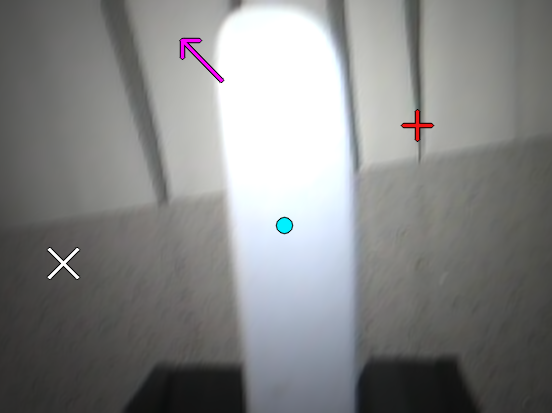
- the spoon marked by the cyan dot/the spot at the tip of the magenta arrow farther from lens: the spot at the tip of the magenta arrow
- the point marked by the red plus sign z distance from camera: 0.777 m
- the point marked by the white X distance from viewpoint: 0.709 m
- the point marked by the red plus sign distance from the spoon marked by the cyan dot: 0.706 m
